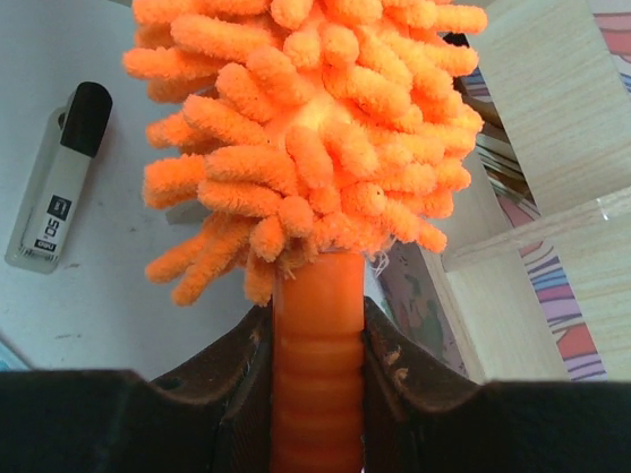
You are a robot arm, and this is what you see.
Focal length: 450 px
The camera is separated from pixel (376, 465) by 0.079 metres.
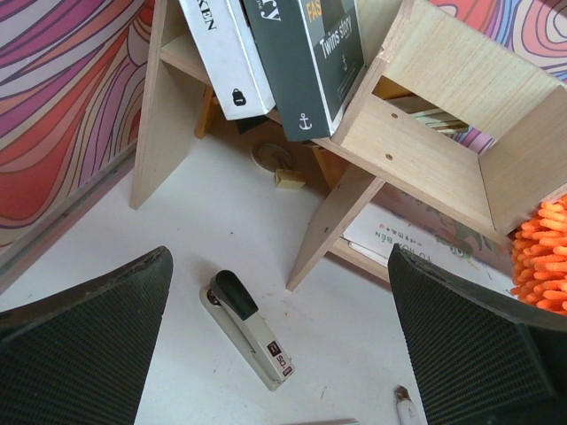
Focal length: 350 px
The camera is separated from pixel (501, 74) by 0.373 metres.
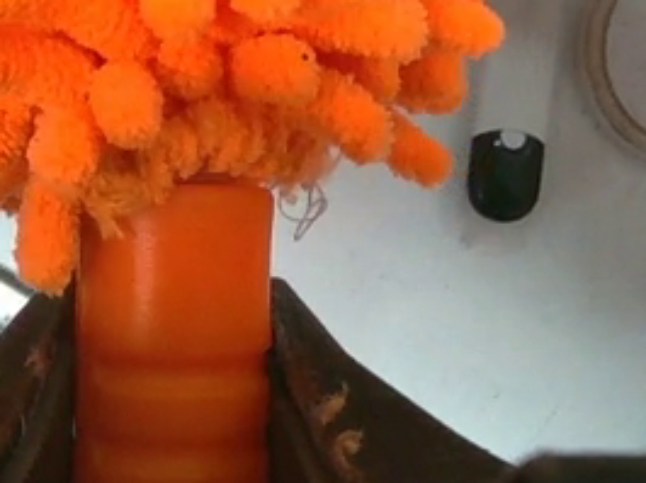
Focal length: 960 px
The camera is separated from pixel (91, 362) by 0.112 metres.
